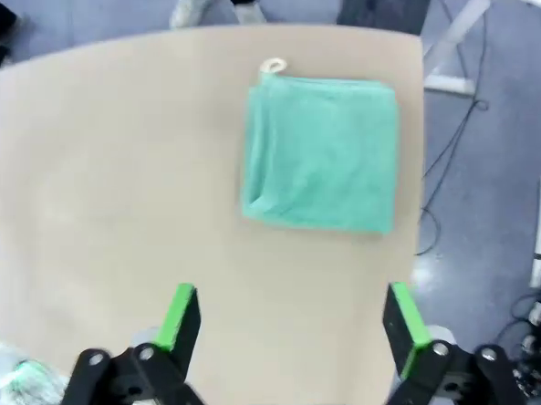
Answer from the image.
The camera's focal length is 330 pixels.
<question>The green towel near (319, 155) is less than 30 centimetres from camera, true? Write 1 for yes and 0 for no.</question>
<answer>0</answer>
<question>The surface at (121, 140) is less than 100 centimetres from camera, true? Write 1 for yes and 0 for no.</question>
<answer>1</answer>
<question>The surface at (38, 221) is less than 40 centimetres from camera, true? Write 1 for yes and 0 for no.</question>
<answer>0</answer>
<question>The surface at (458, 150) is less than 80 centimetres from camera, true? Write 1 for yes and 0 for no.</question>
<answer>0</answer>
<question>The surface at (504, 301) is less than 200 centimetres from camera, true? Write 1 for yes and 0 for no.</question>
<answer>1</answer>
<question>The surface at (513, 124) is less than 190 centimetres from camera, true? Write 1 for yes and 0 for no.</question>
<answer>1</answer>
